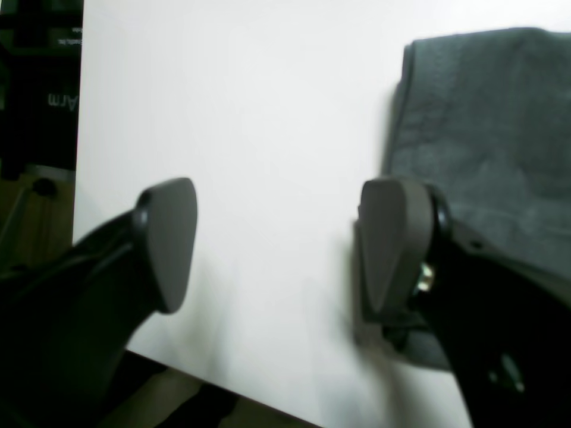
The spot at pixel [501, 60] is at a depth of thirteen centimetres.
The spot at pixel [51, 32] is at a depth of eighty-two centimetres.
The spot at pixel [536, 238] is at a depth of fourteen centimetres.
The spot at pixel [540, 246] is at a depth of fourteen centimetres.
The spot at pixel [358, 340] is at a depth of sixteen centimetres.
